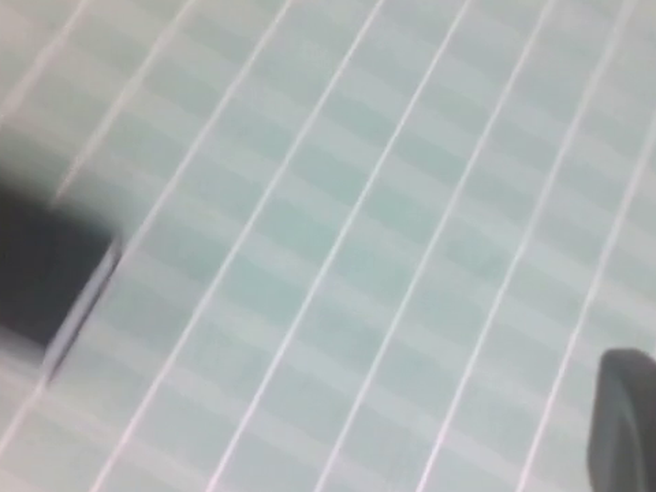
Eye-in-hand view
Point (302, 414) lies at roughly 426 millimeters from the camera.
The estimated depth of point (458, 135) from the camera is 504 millimeters.
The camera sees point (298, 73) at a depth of 501 millimeters.
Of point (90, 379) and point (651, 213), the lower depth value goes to point (90, 379).
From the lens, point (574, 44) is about 543 millimeters away.
